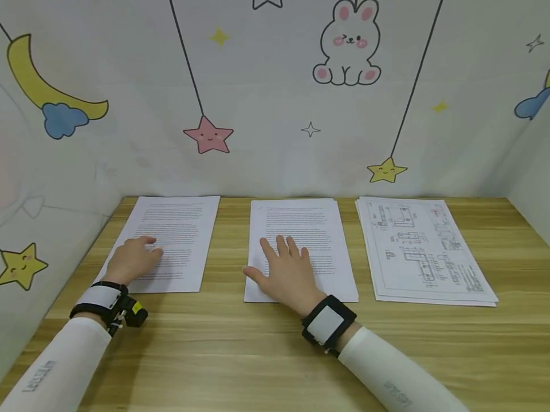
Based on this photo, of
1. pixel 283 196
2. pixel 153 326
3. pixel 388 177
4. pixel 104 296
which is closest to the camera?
pixel 104 296

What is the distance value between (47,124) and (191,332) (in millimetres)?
513

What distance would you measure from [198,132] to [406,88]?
16.33 inches

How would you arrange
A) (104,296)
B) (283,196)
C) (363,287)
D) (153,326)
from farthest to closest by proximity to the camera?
(283,196), (363,287), (153,326), (104,296)

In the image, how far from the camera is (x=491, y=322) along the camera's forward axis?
48.2cm

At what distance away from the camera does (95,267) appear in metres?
0.586

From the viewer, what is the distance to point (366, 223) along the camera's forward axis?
66.1cm

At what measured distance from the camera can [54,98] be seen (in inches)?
21.68

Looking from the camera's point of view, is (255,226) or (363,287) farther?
(255,226)

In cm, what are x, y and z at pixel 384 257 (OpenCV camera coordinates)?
(23.1, 12.1, 59.0)

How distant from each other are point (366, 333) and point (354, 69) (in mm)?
474

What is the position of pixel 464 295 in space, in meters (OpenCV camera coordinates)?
(0.352, 0.185, 0.517)

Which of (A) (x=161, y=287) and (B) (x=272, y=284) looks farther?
(A) (x=161, y=287)

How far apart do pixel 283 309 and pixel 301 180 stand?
357mm

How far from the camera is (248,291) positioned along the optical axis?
526 mm

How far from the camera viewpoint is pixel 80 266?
23.23 inches

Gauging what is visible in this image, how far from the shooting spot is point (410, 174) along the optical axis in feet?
2.180

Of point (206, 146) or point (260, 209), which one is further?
point (260, 209)

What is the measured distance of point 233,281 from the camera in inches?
21.84

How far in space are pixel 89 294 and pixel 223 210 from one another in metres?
0.357

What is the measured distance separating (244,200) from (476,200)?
1.993 feet

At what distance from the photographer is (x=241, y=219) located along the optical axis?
68.5cm

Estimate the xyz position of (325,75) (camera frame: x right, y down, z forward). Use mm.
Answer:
(92, -264, 509)
